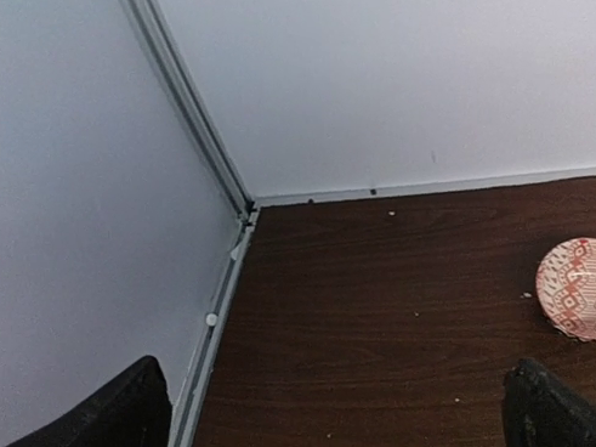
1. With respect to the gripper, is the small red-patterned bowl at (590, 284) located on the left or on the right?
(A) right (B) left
(A)
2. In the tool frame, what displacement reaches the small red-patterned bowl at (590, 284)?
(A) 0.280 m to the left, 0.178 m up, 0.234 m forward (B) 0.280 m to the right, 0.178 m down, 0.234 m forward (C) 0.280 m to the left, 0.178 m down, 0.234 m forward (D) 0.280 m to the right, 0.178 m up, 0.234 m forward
(B)
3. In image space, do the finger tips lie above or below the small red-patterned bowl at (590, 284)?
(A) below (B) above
(A)
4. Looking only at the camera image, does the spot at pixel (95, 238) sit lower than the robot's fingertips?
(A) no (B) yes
(A)
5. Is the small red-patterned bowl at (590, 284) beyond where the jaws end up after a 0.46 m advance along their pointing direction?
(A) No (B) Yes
(A)
